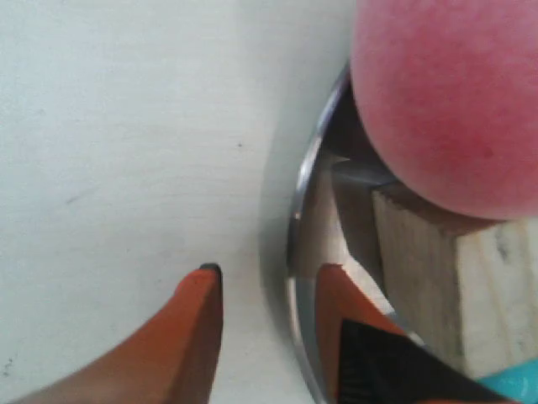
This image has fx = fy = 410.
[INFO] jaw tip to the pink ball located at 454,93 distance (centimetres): 7.1
